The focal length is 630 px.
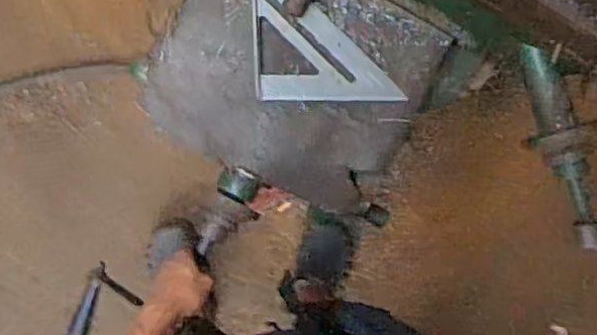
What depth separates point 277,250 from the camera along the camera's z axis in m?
1.513

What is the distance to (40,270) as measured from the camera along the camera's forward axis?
1485 mm

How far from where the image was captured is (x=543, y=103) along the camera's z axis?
0.709 metres

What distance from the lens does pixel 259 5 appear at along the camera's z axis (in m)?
0.705

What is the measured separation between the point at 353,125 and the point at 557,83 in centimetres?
22.9

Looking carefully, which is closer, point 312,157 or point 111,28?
point 312,157

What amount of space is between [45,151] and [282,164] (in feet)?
3.027

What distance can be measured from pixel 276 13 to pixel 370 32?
0.373 ft

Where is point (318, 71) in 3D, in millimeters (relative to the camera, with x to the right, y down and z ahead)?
(23, -110, 716)

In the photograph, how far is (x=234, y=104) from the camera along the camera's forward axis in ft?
2.336

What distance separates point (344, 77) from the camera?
2.356ft

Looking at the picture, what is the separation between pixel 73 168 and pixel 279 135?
0.915 meters

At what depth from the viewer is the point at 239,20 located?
70.0 centimetres

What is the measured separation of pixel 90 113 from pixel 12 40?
0.284 m

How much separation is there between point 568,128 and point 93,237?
1133mm

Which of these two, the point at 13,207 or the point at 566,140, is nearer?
the point at 566,140

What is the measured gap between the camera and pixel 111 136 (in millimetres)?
1473

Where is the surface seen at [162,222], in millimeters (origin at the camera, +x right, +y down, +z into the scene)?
(-302, 121, 1395)

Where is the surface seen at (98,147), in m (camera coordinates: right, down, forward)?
(-0.468, -0.047, 1.471)

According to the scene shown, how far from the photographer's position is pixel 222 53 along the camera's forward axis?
70.5 cm

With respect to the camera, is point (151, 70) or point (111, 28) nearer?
point (151, 70)
